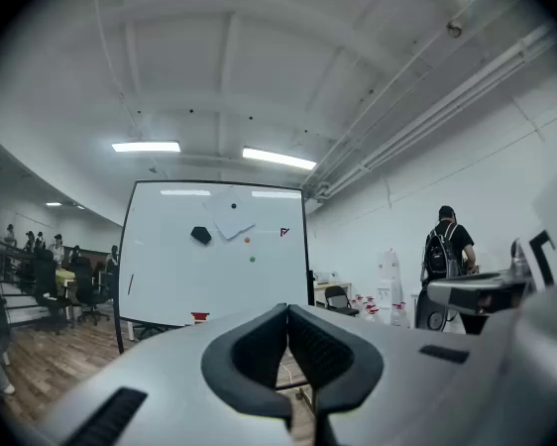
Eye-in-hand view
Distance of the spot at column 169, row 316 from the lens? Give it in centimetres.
The depth is 66.6 cm.
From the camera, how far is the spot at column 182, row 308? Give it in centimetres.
Roughly 69.9 cm from the viewpoint.
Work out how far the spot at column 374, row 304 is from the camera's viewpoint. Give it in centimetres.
Roughly 205.4 cm.
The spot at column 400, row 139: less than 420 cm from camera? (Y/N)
Y
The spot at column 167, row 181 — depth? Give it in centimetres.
It's 90.1 cm away.
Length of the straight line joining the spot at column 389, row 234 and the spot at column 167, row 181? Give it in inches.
About 125.7 in apart.
